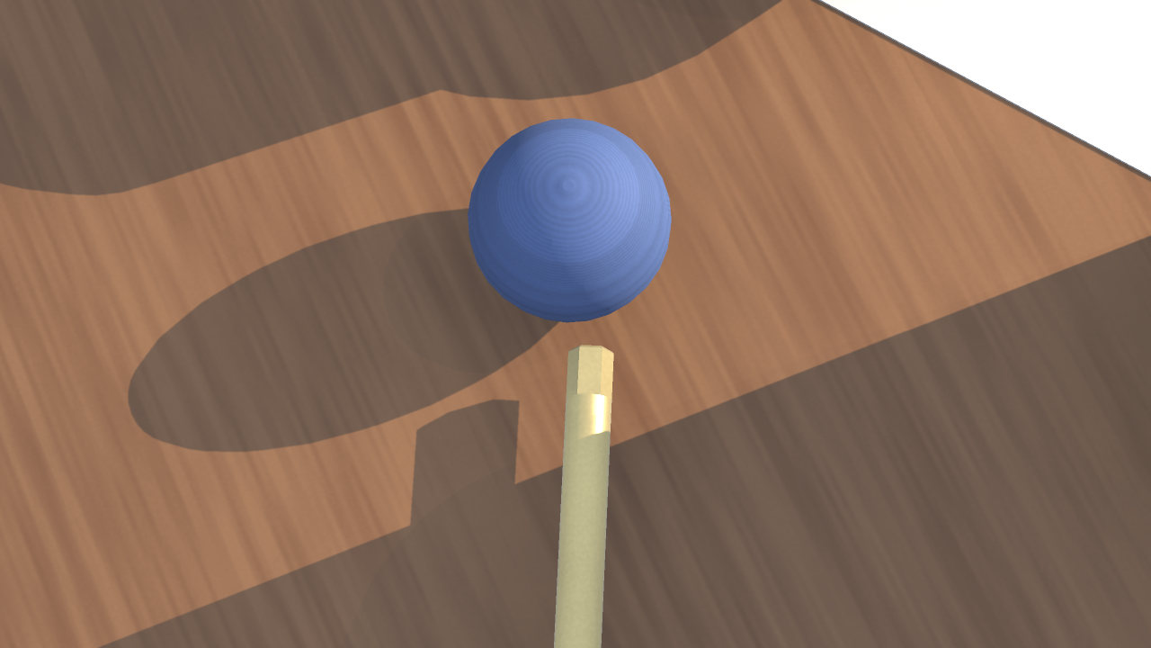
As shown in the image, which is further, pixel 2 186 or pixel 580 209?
pixel 2 186

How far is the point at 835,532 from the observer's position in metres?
0.435

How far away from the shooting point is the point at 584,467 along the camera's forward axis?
1.386 feet

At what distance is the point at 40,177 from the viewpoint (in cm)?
45.8

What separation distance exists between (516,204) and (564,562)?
6.8 centimetres

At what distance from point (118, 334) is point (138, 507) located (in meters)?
0.036

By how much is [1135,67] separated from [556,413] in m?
0.142

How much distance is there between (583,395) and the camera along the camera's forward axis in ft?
1.400

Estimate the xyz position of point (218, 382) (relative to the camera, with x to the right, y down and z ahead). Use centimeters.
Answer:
(-7.2, 1.2, 44.5)

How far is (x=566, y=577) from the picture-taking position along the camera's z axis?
0.417 metres

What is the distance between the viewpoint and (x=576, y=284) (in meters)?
0.418

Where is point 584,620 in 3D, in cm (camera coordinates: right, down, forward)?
(0.2, 5.6, 41.4)

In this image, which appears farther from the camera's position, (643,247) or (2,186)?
(2,186)

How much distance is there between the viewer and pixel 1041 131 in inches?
18.05

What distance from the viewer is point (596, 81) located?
0.463 metres

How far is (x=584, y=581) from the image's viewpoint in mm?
416

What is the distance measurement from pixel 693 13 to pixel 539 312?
0.267ft

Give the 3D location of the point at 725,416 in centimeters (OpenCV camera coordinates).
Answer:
(3.0, 1.8, 44.2)

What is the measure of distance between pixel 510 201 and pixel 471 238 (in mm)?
16

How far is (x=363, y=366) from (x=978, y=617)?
132 mm
